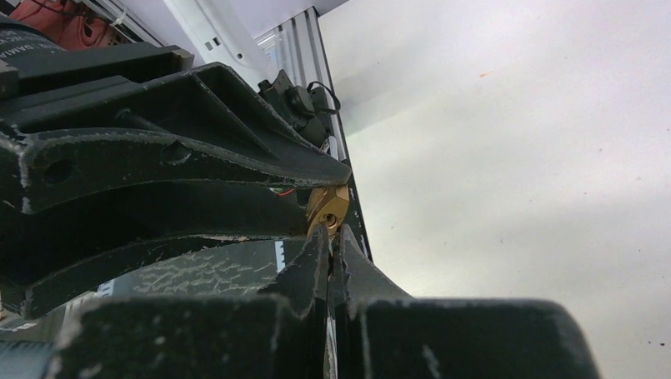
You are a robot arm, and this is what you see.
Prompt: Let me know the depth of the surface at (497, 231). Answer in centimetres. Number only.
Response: 38.6

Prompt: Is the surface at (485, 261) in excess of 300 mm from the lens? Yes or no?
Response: yes

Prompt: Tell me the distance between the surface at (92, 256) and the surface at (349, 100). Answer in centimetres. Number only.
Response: 47.5

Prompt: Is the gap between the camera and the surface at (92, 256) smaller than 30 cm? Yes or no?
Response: yes

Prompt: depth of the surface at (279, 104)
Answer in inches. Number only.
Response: 16.0

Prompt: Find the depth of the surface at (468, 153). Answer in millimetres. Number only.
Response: 434

